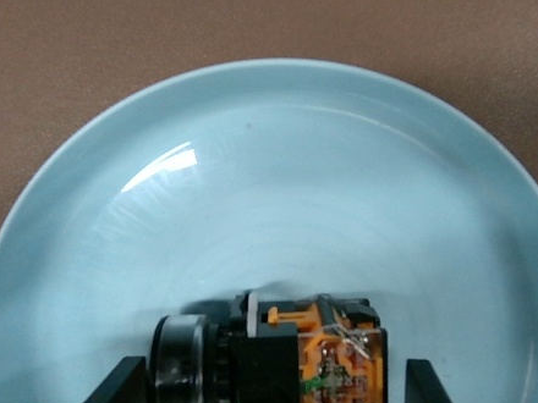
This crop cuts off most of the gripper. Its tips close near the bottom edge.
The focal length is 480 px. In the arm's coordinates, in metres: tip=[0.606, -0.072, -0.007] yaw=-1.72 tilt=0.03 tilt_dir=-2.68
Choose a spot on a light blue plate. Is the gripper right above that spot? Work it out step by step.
Light blue plate: at (278, 155)
Going straight down, the gripper lands at: (276, 388)
Gap right in the picture ≈ 0.003 m
Gap up in the picture ≈ 0.080 m
Picture right, in the arm's axes = (cos(yaw), sin(yaw)) = (cos(-1.72), sin(-1.72)) = (-0.149, -0.989)
Picture up, in the arm's axes = (-sin(yaw), cos(yaw)) = (0.989, -0.149)
Move = gap right · picture right + gap up · picture up = 0.003 · (-0.149, -0.989) + 0.080 · (0.989, -0.149) = (0.079, -0.015) m
Target = tip + move = (0.606, -0.072) + (0.079, -0.015) = (0.685, -0.087) m
Distance to move = √(0.079² + (-0.015)²) = 0.080 m
Lined up (within 0.02 m)? 0.080 ≥ 0.02, so no
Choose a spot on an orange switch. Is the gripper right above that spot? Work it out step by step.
Orange switch: at (278, 380)
Going straight down, the gripper lands at: (276, 388)
Gap right in the picture ≈ 0.003 m
Gap up in the picture ≈ 0.019 m
Picture right, in the arm's axes = (cos(yaw), sin(yaw)) = (cos(-1.72), sin(-1.72)) = (-0.149, -0.989)
Picture up, in the arm's axes = (-sin(yaw), cos(yaw)) = (0.989, -0.149)
Move = gap right · picture right + gap up · picture up = 0.003 · (-0.149, -0.989) + 0.019 · (0.989, -0.149) = (0.018, -0.006) m
Target = tip + move = (0.606, -0.072) + (0.018, -0.006) = (0.624, -0.078) m
Distance to move = √(0.018² + (-0.006)²) = 0.019 m
Lined up (within 0.02 m)? 0.019 < 0.02, so yes
